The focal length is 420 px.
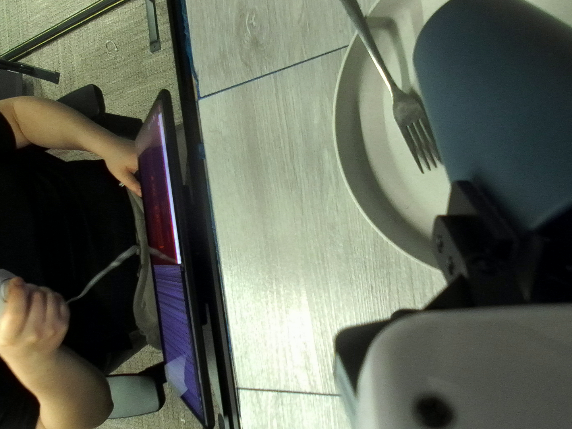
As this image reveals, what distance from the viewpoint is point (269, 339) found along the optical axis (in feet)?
1.403

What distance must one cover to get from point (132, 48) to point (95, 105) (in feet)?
4.434

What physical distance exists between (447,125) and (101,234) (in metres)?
0.856

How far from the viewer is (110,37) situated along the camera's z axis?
2250 mm

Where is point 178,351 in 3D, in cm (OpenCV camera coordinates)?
(-12.9, 16.5, 52.8)

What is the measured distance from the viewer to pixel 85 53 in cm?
236.5

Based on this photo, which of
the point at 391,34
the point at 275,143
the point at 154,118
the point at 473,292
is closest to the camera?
the point at 473,292

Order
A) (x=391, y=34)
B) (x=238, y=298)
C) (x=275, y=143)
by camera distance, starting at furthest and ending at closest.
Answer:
(x=238, y=298) > (x=275, y=143) > (x=391, y=34)

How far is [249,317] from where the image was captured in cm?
44.0

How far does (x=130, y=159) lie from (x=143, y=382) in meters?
0.435

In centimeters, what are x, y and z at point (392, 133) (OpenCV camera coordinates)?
(8.9, -6.8, 35.2)

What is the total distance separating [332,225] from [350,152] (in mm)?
68

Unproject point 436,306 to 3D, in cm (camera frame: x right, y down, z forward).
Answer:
(3.9, 2.4, 10.9)

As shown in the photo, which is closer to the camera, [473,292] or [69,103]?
[473,292]

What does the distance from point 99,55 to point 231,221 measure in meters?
2.235

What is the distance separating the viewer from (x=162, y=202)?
0.520 m

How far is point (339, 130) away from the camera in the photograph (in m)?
0.356

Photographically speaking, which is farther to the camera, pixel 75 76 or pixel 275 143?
pixel 75 76

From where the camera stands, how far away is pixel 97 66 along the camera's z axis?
2307mm

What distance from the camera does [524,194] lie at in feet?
0.386

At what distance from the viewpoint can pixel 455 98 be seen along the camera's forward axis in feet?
0.512

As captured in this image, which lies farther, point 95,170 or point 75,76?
point 75,76

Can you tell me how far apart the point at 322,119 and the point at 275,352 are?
0.753ft
